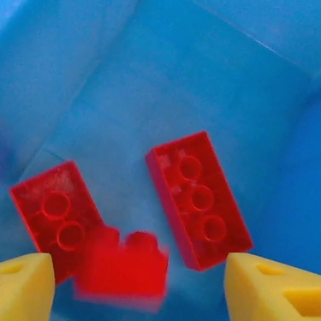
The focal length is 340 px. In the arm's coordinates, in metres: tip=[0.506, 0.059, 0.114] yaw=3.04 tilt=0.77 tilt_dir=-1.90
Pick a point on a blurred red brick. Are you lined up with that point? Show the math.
Blurred red brick: at (120, 265)
Spot straight below the gripper: (115, 265)
Error right in the picture: about 0.002 m
Error up in the picture: about -0.001 m
Picture right, in the arm's axes = (cos(yaw), sin(yaw)) = (cos(3.04), sin(3.04)) = (-0.995, 0.101)
Picture up, in the arm's axes = (-sin(yaw), cos(yaw)) = (-0.101, -0.995)
Move = error right * picture right + error up * picture up = 0.002 * (-0.995, 0.101) + (-0.001) * (-0.101, -0.995) = (-0.002, 0.001) m
Goal = tip + move = (0.506, 0.059) + (-0.002, 0.001) = (0.504, 0.060) m
Length of the move = sqrt((-0.002)^2 + 0.001^2) = 0.002 m
Lined up (within 0.02 m)? 0.002 < 0.02, so yes
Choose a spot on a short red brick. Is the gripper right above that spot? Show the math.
Short red brick: at (57, 216)
Spot straight below the gripper: (115, 265)
Error right in the picture: about -0.024 m
Error up in the picture: about 0.021 m
Picture right, in the arm's axes = (cos(yaw), sin(yaw)) = (cos(3.04), sin(3.04)) = (-0.995, 0.101)
Picture up, in the arm's axes = (-sin(yaw), cos(yaw)) = (-0.101, -0.995)
Move = error right * picture right + error up * picture up = -0.024 * (-0.995, 0.101) + 0.021 * (-0.101, -0.995) = (0.022, -0.023) m
Goal = tip + move = (0.506, 0.059) + (0.022, -0.023) = (0.528, 0.036) m
Length of the move = sqrt(0.022^2 + (-0.023)^2) = 0.032 m
Lined up (within 0.02 m)? 0.032 >= 0.02, so no
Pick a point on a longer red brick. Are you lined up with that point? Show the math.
Longer red brick: at (198, 199)
Spot straight below the gripper: (115, 265)
Error right in the picture: about 0.045 m
Error up in the picture: about 0.030 m
Picture right, in the arm's axes = (cos(yaw), sin(yaw)) = (cos(3.04), sin(3.04)) = (-0.995, 0.101)
Picture up, in the arm's axes = (-sin(yaw), cos(yaw)) = (-0.101, -0.995)
Move = error right * picture right + error up * picture up = 0.045 * (-0.995, 0.101) + 0.030 * (-0.101, -0.995) = (-0.048, -0.025) m
Goal = tip + move = (0.506, 0.059) + (-0.048, -0.025) = (0.458, 0.034) m
Length of the move = sqrt((-0.048)^2 + (-0.025)^2) = 0.054 m
Lined up (within 0.02 m)? 0.054 >= 0.02, so no
